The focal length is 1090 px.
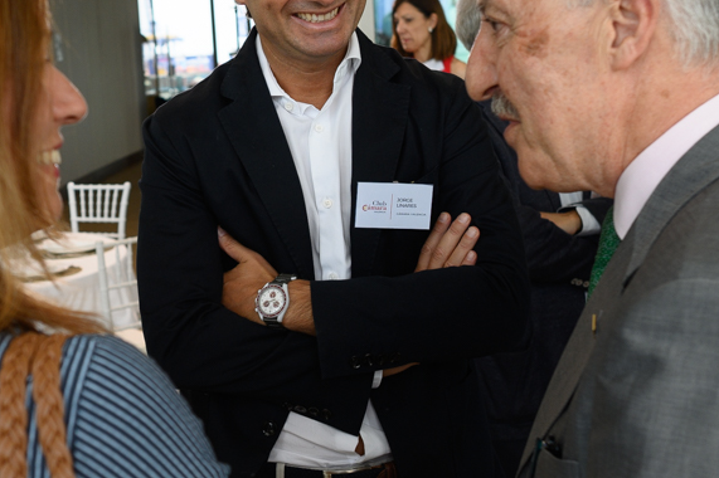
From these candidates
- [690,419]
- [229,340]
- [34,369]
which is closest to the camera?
[34,369]

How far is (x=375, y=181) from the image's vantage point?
6.18ft

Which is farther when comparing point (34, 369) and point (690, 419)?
point (690, 419)

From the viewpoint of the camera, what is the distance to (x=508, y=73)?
1.15 m

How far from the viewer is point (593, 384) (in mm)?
1004

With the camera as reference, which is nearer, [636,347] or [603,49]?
[636,347]

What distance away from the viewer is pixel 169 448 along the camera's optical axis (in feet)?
2.57

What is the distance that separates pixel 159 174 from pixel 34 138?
1.06m

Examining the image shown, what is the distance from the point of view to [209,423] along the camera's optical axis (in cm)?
182

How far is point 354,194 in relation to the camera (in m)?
1.89

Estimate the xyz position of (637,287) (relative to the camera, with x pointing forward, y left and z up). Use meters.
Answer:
(0.95, -0.23, -0.04)

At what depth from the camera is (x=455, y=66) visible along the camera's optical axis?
5424mm

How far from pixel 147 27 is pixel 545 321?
18.4m

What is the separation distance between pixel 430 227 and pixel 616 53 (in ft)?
2.86

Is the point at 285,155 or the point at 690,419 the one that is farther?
the point at 285,155

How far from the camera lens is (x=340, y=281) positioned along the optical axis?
1.74m

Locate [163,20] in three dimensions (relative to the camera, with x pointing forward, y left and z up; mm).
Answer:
(20800, 3769, 4184)

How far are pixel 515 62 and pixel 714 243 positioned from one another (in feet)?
1.04

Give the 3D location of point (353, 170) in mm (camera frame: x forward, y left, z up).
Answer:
(1890, 15, 116)

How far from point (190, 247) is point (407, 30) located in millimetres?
3783

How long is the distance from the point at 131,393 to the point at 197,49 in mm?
21030

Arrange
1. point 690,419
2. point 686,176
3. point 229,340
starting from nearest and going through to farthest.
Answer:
1. point 690,419
2. point 686,176
3. point 229,340

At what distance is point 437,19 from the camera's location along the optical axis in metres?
5.55
